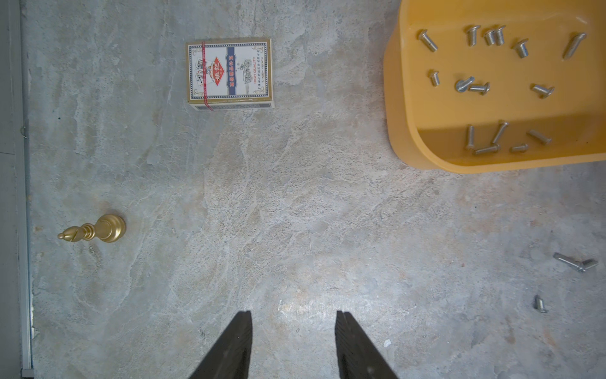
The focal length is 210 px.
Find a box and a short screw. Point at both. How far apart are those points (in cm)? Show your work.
Box: pixel (230, 66), depth ≈ 21.3 cm
Short screw: pixel (424, 37), depth ≈ 21.8 cm
Difference across the image ≈ 20.1 cm
Depth difference = 21.8 − 21.3 = 0.5 cm
Straight-line distance = √(difference across the image² + depth difference²) = √(20.1² + 0.5²) = 20.1 cm
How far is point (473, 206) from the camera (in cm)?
22.9
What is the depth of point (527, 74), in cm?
22.1
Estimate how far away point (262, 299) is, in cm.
23.6
